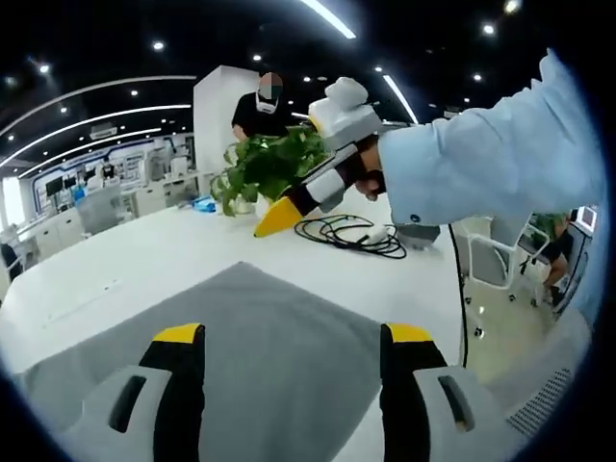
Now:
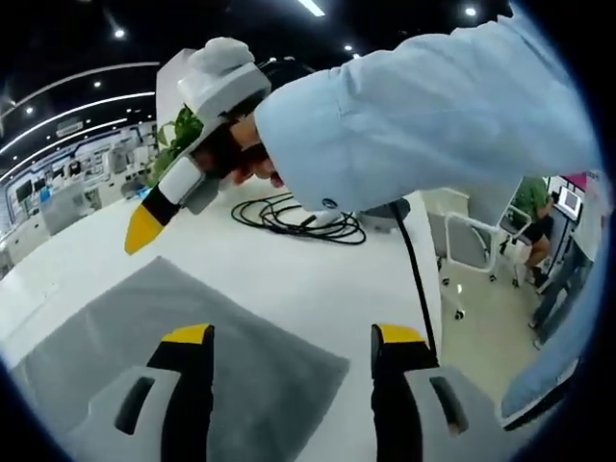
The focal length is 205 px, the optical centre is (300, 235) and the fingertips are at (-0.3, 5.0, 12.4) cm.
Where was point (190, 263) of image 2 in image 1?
[270, 268]
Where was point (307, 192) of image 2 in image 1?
[402, 208]
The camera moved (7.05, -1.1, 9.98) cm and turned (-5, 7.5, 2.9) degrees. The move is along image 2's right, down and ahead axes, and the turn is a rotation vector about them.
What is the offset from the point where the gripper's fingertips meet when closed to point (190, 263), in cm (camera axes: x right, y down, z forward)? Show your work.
In image 1: (270, 268)
Lens distortion: too large to triangulate
Depth by eye ≈ 30.1 cm
Right of the camera ≈ -18.3 cm
Down from the camera ≈ 4.6 cm
Offset = (right, down, depth) - fingertips = (-18.3, 4.6, 30.1) - (-0.3, 5.0, 12.4) = (-18.0, -0.4, 17.7) cm
Is that point where the fingertips would close? no
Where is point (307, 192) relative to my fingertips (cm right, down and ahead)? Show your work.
In image 1: (402, 208)
Lens distortion: too large to triangulate
Depth by eye ≈ 14.4 cm
Right of the camera = (x - centre x) · depth / focal length = (307 - 300) · 14.4 / 205 = 0.5 cm
Down from the camera = (y - centre y) · depth / focal length = (192 - 235) · 14.4 / 205 = -3.0 cm
Offset = (right, down, depth) - fingertips = (0.5, -3.0, 14.4) - (-0.3, 5.0, 12.4) = (0.8, -8.0, 2.0) cm
Is that point where the fingertips would close? no
